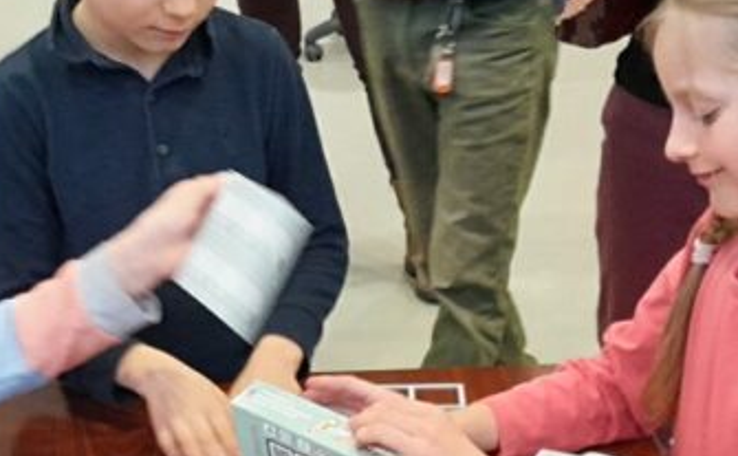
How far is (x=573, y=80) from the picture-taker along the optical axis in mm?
4766

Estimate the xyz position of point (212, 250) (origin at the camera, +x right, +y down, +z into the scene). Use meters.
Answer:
(-0.14, 0.02, 1.34)

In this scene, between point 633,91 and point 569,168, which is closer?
point 633,91

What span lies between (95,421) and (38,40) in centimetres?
51

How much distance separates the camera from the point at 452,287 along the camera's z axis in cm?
236

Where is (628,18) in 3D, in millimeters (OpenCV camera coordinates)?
(364, -292, 2054)

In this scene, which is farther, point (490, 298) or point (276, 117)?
point (490, 298)

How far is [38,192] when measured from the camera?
1719mm

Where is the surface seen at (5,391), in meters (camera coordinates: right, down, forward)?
(-0.36, 0.16, 1.45)

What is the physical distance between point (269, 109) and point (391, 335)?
1.52 meters

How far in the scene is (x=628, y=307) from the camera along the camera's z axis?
6.82ft

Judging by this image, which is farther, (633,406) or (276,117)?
(276,117)

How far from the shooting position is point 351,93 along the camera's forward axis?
4.71m

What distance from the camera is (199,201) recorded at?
1.41 metres

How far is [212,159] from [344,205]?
7.22 ft

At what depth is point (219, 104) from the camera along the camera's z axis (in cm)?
175

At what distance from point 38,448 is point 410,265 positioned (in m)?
2.10

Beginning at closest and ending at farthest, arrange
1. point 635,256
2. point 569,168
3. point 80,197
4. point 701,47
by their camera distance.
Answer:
point 701,47 → point 80,197 → point 635,256 → point 569,168

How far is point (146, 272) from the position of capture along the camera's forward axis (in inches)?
57.0

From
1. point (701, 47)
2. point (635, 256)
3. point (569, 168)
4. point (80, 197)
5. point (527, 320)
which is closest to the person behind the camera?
point (701, 47)

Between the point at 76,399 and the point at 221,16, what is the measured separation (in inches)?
21.1

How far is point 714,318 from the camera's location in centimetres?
140

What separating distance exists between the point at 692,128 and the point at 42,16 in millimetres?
4293
